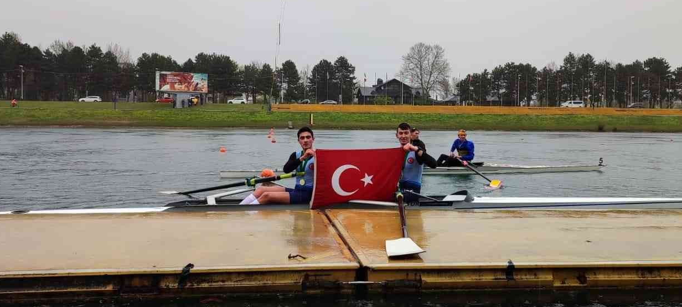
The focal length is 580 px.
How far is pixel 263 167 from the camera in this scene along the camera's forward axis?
21686 mm

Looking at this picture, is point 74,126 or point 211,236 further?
point 74,126

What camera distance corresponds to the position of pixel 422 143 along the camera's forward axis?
12.0 metres

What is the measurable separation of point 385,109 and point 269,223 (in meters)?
67.1

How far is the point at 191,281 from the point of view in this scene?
5639 millimetres

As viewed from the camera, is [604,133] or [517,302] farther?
[604,133]

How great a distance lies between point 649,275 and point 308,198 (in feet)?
16.5

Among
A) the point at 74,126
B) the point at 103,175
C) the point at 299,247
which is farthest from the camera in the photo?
the point at 74,126

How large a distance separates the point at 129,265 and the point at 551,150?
3171 cm

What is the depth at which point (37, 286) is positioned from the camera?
5479 millimetres

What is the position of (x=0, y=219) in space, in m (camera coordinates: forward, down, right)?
(7.90, 0.89, -4.64)

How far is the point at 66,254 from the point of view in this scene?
612 cm

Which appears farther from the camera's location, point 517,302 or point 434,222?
point 434,222

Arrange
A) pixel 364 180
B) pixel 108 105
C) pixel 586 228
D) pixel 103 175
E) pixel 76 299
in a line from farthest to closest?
1. pixel 108 105
2. pixel 103 175
3. pixel 364 180
4. pixel 586 228
5. pixel 76 299

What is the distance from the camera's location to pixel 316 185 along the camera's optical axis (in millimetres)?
9042

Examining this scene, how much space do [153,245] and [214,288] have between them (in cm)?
129

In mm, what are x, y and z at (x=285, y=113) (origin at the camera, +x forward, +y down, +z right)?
(64958, -4430, -6159)

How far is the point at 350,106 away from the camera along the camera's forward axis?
7452 cm

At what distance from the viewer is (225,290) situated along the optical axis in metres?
5.71

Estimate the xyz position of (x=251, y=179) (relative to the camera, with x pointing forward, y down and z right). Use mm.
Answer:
(9651, 434, -1482)

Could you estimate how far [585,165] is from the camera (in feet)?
70.7

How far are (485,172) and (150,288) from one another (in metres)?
15.1

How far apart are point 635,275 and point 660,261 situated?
0.30 meters
